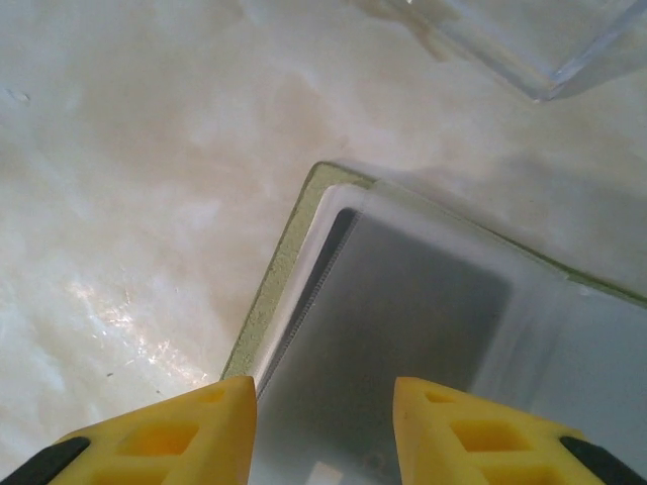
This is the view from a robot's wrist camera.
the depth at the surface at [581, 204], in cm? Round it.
about 12 cm
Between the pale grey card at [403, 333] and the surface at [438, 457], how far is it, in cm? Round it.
about 5 cm
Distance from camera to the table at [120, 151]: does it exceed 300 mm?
no
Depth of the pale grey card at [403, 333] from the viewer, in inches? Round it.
about 4 in
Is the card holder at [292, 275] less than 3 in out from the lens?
no
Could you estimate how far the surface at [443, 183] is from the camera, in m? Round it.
about 0.12 m
